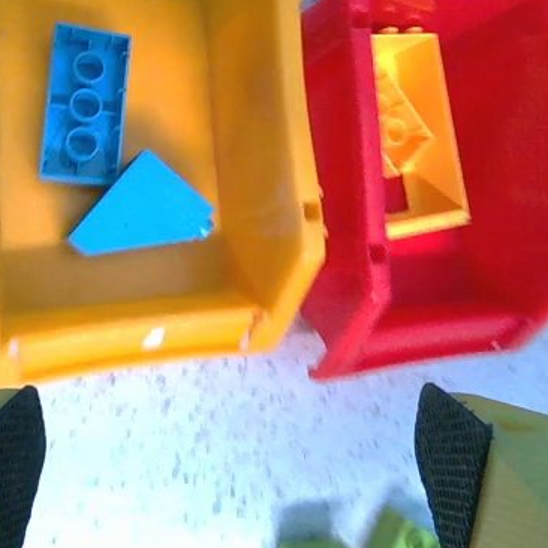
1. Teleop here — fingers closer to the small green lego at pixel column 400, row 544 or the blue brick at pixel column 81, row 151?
the blue brick
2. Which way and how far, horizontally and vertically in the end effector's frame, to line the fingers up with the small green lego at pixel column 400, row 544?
right 0.081 m / down 0.196 m
